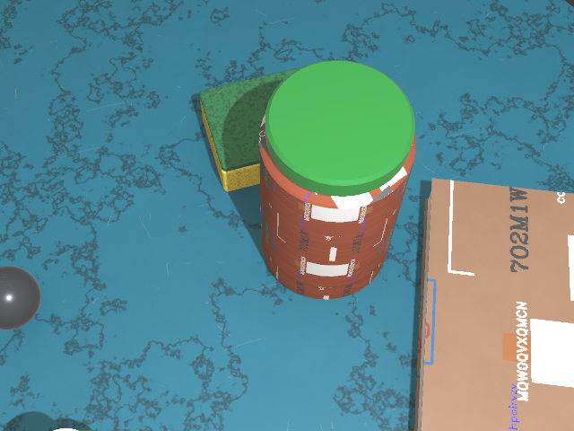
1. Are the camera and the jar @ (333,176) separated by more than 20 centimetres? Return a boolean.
True
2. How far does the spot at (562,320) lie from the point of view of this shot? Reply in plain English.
Depth: 50.4 centimetres.
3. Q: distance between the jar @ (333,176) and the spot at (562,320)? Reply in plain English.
19.4 centimetres or so.
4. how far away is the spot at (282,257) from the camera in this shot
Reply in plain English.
Roughly 50.2 centimetres.
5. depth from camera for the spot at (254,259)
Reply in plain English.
Somewhere near 55.1 centimetres.
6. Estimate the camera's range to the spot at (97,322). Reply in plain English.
Depth: 52.8 centimetres.
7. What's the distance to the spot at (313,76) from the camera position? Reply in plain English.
Approximately 43.5 centimetres.
